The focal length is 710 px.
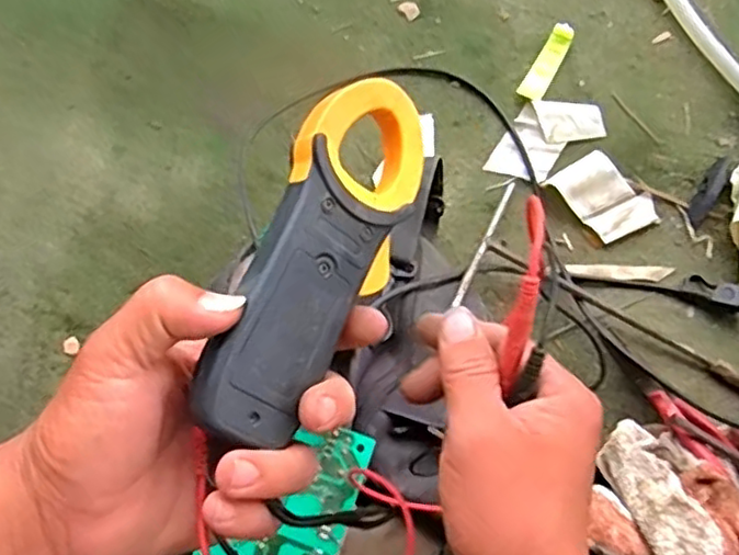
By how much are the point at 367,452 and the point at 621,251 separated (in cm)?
35.3

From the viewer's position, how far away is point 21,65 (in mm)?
765

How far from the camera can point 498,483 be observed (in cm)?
28.7

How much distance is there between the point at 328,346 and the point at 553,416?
0.102 m

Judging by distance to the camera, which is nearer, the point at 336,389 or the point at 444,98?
the point at 336,389

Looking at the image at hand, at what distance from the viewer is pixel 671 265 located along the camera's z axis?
0.681 m

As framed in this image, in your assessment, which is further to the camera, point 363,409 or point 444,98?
point 444,98

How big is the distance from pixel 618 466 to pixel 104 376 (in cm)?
41.4

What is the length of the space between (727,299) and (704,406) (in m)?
0.101

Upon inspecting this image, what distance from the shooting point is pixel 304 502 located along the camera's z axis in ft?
1.542

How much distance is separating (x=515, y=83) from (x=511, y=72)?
14 mm

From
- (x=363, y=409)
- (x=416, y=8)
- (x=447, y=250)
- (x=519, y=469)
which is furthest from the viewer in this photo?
(x=416, y=8)

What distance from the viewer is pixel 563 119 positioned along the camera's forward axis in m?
0.711

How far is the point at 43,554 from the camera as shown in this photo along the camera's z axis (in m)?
0.282

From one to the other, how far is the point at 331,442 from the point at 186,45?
474 millimetres

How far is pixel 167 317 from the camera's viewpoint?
0.916 ft

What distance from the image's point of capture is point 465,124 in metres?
0.729

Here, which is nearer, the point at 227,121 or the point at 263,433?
the point at 263,433

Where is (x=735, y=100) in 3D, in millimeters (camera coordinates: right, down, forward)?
(377, -182, 733)

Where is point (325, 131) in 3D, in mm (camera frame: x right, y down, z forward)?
(-20, -66, 319)

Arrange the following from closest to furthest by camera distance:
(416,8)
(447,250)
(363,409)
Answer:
(363,409) < (447,250) < (416,8)

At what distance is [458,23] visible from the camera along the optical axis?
0.760 m

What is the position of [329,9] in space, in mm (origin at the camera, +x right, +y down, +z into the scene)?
(-43, -288, 765)
